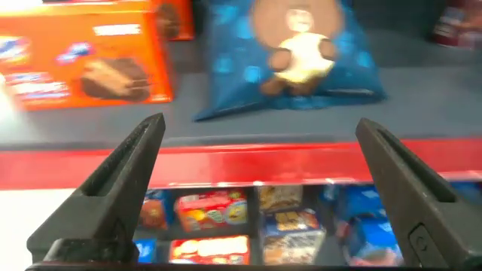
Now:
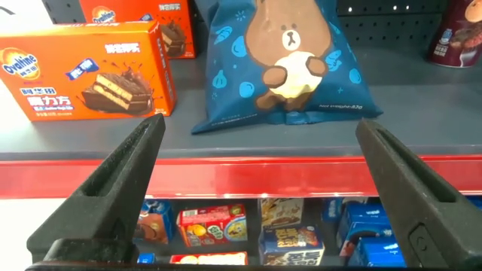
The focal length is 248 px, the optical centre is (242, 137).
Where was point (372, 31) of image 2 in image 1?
[376, 10]
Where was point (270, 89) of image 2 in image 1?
[275, 73]
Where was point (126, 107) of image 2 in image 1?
[123, 93]
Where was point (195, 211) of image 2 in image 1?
[194, 196]
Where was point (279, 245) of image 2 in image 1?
[279, 228]
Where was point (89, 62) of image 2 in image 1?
[84, 46]
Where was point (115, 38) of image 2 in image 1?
[108, 18]
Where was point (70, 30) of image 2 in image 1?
[61, 10]
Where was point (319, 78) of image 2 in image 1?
[330, 62]
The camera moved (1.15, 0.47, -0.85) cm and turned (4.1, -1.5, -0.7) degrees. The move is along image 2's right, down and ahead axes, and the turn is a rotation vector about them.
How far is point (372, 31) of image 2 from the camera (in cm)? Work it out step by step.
Same point in image 1: (376, 10)
Lens distortion: small
Without the rotation = (376, 10) rotated by (-4.1, 1.5, 0.7) degrees = (381, 32)
Shift in x = 381 − 372 = 9 px, too small to triangulate
Estimated depth ≈ 45.4 cm
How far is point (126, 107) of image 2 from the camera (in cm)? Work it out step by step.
Same point in image 1: (123, 93)
Lens distortion: small
Without the rotation = (123, 93) rotated by (-4.1, 1.5, 0.7) degrees = (132, 110)
Shift in x = 132 − 126 = 6 px, too small to triangulate
Estimated depth ≈ 30.3 cm
